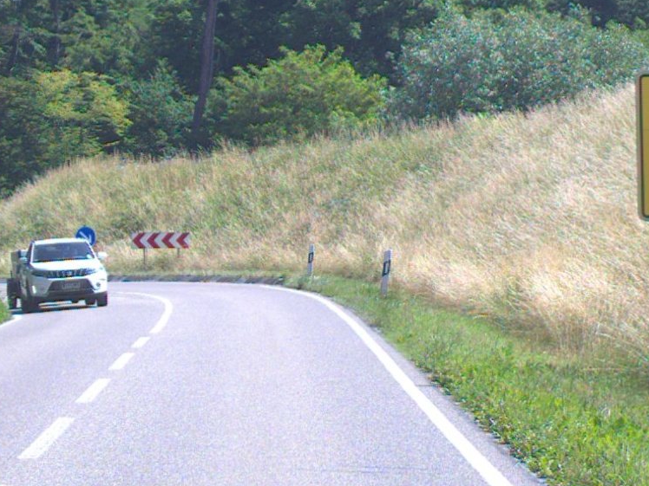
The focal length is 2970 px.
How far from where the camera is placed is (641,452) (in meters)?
16.8

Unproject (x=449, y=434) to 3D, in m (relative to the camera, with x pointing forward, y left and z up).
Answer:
(20.71, -0.87, -1.33)

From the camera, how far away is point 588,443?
60.5 feet

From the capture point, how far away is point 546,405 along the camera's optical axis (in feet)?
68.9

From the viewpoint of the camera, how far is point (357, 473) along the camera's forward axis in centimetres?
1755

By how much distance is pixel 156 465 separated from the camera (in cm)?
1814

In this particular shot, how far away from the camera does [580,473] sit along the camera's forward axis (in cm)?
1711

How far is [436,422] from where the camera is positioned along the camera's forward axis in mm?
21990

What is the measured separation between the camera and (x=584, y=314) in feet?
118

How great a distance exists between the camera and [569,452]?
1836 cm
